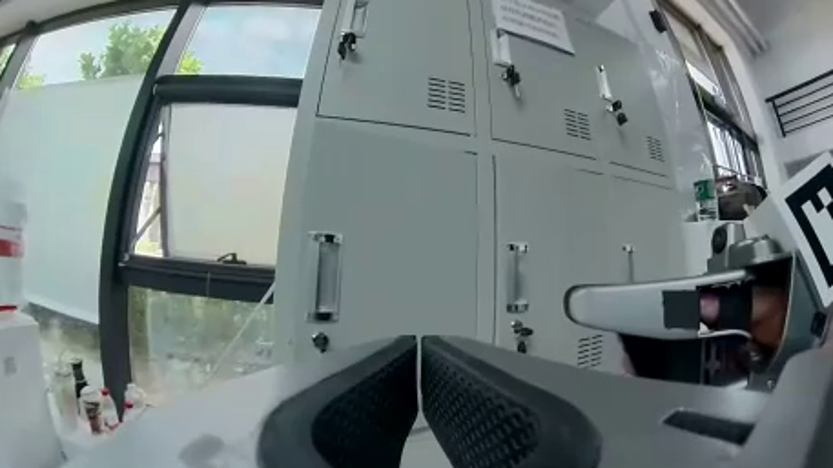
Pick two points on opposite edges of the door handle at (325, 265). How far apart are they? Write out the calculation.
Real span ≈ 11.3 cm
Endpoints: (325, 232), (325, 321)
Apparent span = 321 - 232 = 89 px
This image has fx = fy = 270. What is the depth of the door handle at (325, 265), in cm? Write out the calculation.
Depth = focal length × real span / apparent span = 270 × 11.3 / 89 = 34.3 cm
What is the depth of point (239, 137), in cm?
111.4
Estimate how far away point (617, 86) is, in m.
0.574
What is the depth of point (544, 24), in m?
0.550
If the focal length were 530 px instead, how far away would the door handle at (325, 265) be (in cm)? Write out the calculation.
Depth = focal length × real span / apparent span = 530 × 11.3 / 89 = 67.3 cm
